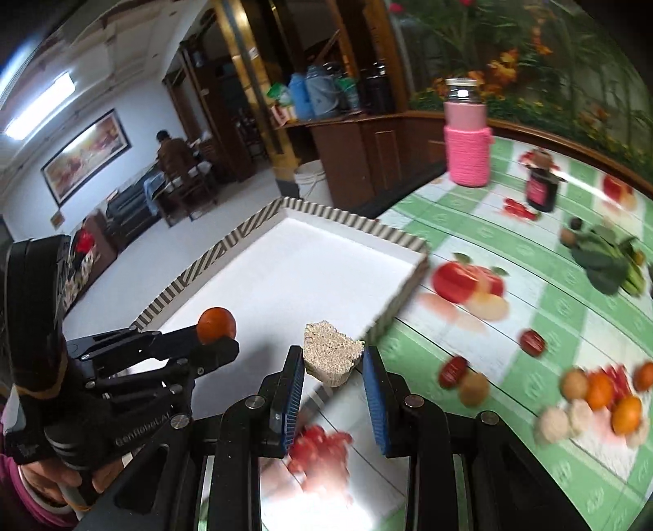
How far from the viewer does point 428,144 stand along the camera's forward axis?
109.6 centimetres

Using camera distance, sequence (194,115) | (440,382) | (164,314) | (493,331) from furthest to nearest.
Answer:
(194,115) > (164,314) > (493,331) > (440,382)

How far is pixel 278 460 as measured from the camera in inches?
6.25

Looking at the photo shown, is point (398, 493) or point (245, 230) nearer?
point (398, 493)

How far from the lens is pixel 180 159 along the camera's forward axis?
234.9cm

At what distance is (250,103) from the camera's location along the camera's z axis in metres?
1.688

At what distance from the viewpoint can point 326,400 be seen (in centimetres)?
17.9

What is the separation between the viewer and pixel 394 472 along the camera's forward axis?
0.135 m

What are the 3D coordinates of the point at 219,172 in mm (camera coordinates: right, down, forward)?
(-1644, -1788, 3237)

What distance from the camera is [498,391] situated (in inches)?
5.94

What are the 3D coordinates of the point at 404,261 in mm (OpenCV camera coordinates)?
(81, -31, 258)

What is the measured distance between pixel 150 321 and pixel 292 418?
26.5cm

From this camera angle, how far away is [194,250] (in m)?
2.131

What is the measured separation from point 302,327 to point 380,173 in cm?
137.5

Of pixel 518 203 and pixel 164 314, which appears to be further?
pixel 518 203

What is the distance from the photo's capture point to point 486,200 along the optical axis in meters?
0.317

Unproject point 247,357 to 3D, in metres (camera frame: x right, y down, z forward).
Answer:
(-0.077, 0.063, 0.223)

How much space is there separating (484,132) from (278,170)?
2.179 m

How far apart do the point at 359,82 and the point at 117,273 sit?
11.781 ft

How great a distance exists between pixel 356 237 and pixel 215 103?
12.105 ft

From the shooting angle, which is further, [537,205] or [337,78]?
[337,78]

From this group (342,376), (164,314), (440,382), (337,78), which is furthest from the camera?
(337,78)

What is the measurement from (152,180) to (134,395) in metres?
3.666
